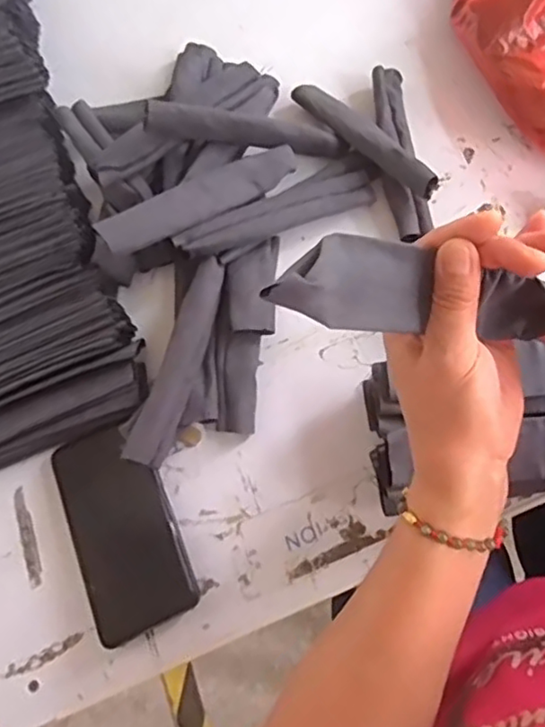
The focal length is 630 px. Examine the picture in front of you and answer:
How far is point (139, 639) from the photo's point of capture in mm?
530

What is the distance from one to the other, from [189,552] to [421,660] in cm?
26.0

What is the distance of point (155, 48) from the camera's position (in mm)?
716

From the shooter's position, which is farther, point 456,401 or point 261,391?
point 261,391

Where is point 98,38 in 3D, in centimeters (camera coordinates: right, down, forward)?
(-19.6, -37.7, 73.6)

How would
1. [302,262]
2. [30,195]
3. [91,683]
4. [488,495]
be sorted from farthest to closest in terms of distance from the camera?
[30,195] → [91,683] → [488,495] → [302,262]

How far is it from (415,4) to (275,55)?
0.541 feet

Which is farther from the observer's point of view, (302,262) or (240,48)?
(240,48)

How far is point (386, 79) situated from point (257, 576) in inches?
18.79

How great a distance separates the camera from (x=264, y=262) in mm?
575

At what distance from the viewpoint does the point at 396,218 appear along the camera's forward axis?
566mm

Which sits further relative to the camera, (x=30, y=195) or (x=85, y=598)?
(x=30, y=195)

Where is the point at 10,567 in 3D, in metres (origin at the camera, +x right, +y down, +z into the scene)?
(-0.206, 0.162, 0.571)

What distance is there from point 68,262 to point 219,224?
136 mm

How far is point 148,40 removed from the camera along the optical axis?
2.377ft

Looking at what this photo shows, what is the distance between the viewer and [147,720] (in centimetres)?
125.4

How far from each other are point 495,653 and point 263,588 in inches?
8.26

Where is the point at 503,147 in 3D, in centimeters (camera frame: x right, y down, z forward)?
(23.0, -21.5, 57.8)

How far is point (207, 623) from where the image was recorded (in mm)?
522

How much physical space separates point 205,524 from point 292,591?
90 mm

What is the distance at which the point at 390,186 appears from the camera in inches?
22.06

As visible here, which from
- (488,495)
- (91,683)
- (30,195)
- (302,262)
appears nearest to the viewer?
(302,262)

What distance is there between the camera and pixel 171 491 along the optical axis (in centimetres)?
55.7
